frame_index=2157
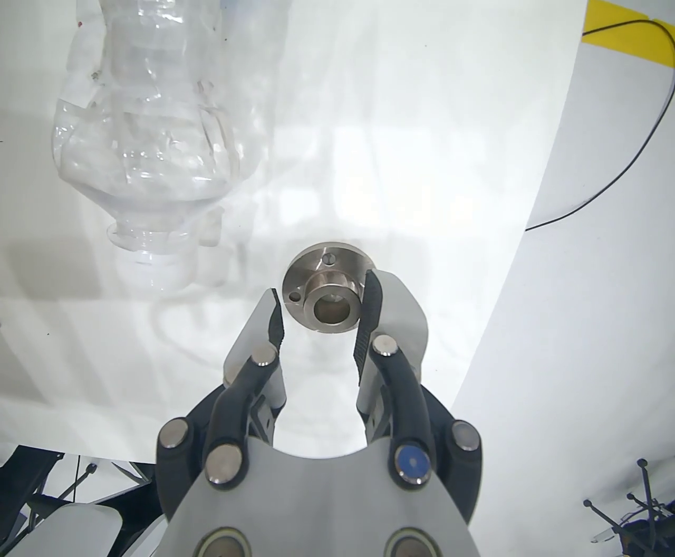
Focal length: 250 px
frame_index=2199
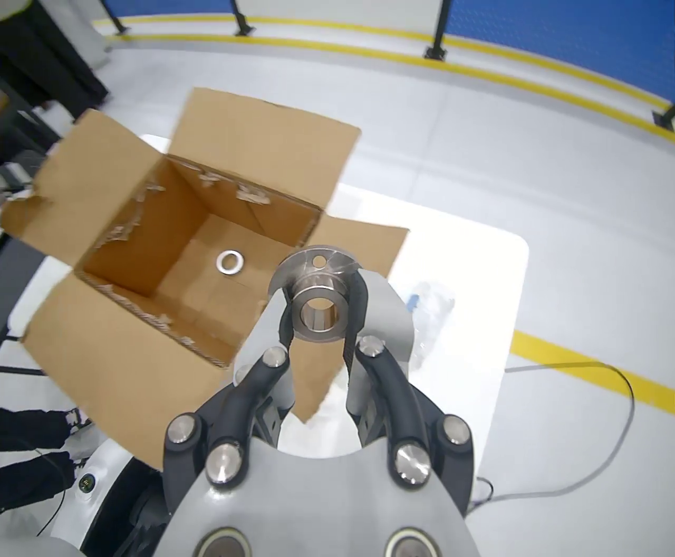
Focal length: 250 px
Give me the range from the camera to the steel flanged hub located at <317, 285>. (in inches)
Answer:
4.9 inches
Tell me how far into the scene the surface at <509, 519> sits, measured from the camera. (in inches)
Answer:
29.3 inches
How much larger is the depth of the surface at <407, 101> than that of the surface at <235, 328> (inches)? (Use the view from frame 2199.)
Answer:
43.1 inches
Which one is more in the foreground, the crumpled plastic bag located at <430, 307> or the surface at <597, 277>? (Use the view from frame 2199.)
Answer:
the crumpled plastic bag located at <430, 307>
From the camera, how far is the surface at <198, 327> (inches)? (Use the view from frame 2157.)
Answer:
6.6 inches
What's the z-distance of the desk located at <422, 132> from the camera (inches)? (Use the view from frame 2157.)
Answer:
4.6 inches
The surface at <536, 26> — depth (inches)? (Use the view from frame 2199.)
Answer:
50.0 inches
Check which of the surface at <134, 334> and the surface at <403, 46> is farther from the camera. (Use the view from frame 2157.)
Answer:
the surface at <134, 334>
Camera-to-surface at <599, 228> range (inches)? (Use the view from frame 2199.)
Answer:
43.4 inches
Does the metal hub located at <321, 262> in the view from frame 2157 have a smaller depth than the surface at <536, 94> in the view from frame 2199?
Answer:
yes
